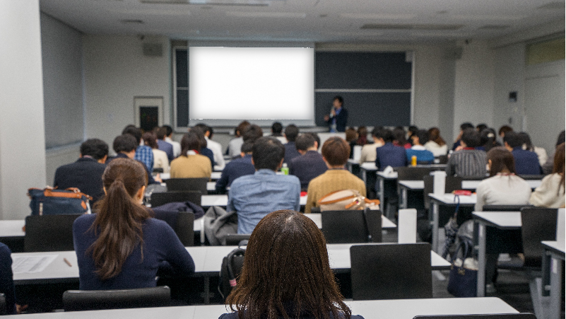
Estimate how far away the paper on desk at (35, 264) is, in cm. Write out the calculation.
Opposite edges: (12, 258), (58, 256)
Real span: about 22.5 cm
Apparent span = sqrt((58 - 12)^2 + (258 - 256)^2) = 46 px
Focal length: about 480 px
Depth = focal length * real span / apparent span = 480 * 22.5 / 46 = 234.8 cm
